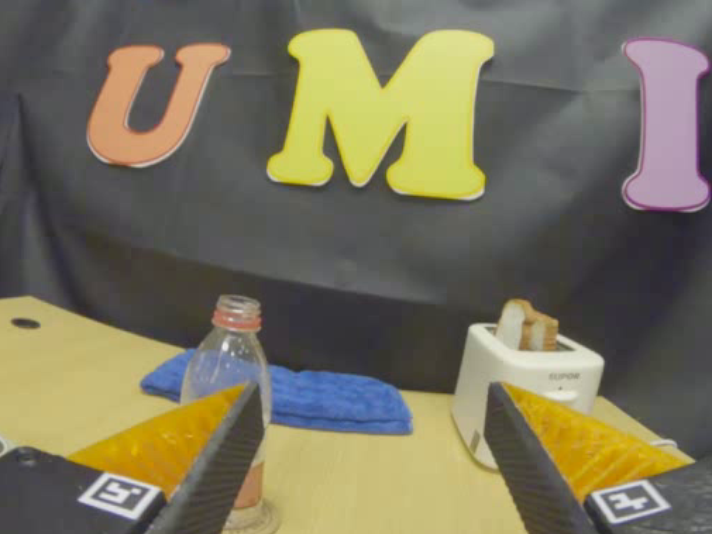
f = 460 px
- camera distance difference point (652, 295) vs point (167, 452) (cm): 48.0
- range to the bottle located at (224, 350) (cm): 28.0
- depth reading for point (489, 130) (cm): 63.9
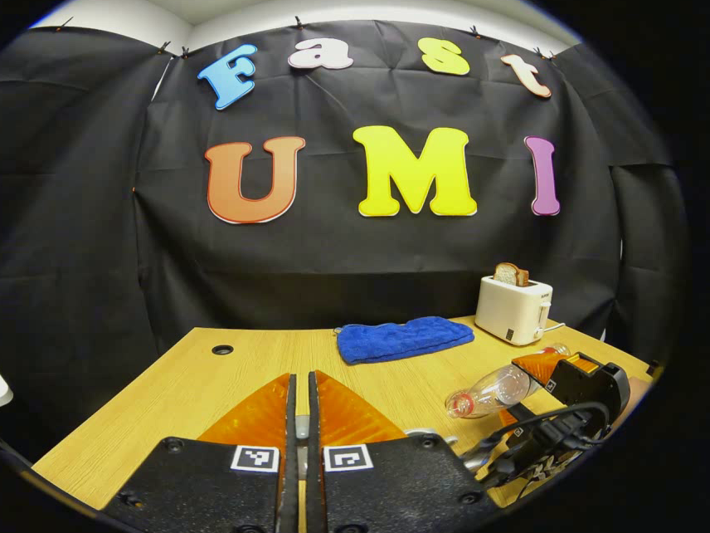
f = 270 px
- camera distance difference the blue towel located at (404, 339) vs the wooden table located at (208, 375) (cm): 17.9
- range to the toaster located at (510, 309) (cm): 56.8
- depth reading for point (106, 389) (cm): 44.2
